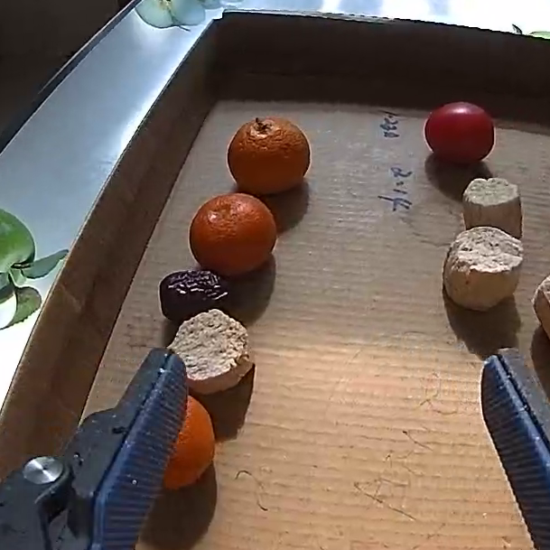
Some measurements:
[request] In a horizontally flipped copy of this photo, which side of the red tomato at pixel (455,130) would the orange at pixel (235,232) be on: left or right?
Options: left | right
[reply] right
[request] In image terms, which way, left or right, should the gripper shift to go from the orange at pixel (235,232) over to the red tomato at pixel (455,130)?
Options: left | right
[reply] right
